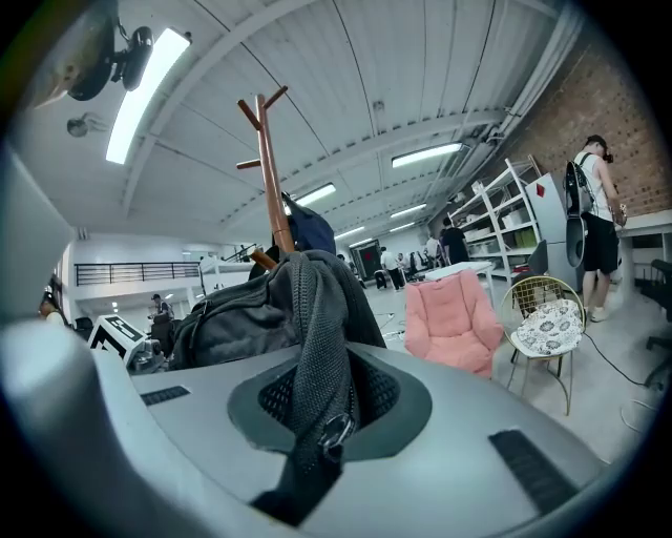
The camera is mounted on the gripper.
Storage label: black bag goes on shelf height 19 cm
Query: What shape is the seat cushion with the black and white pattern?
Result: The patterned seat cushion is roughly round.
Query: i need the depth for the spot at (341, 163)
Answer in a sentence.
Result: In this image, the depth of the spot at (341, 163) is roughly 2.17 metres.
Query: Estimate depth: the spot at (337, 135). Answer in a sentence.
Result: The distance between the lens and the spot at (337, 135) is 1.79 metres.
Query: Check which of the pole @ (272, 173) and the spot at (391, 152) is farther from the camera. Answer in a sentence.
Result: In terms of distance to the camera, between the pole @ (272, 173) and the spot at (391, 152) the larger belongs to the spot at (391, 152).
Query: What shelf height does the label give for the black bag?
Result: The label gives a shelf height of 19 cm.
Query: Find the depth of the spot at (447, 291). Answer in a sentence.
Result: Seen from the camera, the spot at (447, 291) lies at a depth of 1.23 metres.
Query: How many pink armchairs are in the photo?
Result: One
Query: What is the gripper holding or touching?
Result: A black bag's strap
